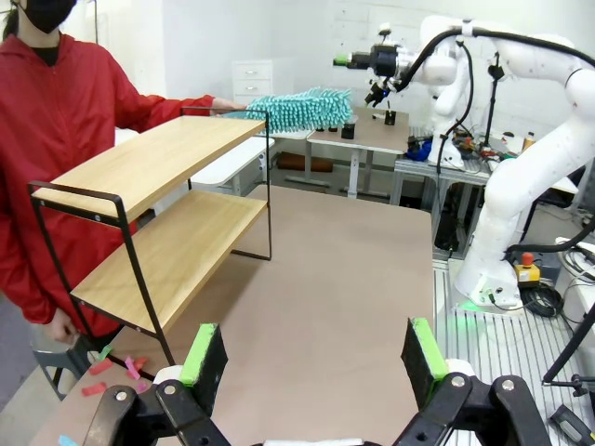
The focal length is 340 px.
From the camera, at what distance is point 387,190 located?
3.394 m

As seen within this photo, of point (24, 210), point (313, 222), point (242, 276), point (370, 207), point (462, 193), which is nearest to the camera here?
point (24, 210)

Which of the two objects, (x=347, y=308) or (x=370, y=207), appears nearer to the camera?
(x=347, y=308)

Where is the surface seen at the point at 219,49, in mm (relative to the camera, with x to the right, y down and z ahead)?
(-629, -1358, 2251)

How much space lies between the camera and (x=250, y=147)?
1.545 meters

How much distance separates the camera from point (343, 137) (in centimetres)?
201.8

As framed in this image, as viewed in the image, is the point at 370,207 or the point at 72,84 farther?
the point at 370,207

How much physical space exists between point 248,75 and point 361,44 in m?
1.658

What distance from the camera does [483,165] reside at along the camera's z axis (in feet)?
6.139

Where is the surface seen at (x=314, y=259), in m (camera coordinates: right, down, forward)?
(0.028, 0.074, 0.829)

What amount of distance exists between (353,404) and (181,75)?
2.075m

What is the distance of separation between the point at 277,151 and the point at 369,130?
158.7cm

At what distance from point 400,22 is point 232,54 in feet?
5.546

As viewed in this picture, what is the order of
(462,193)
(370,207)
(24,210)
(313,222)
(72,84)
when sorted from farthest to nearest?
(462,193), (370,207), (313,222), (72,84), (24,210)

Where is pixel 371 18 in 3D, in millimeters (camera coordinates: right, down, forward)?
(680, -2112, 2871)

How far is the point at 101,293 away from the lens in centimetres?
46.2

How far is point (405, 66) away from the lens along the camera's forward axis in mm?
816

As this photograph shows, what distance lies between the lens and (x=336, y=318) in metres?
0.662

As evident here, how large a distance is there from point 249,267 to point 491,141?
2208 mm

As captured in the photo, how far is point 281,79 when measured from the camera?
215.5 centimetres

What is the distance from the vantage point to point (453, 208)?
246.9 cm

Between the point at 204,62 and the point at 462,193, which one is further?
the point at 462,193

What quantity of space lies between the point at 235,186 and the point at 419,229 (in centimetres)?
87.2
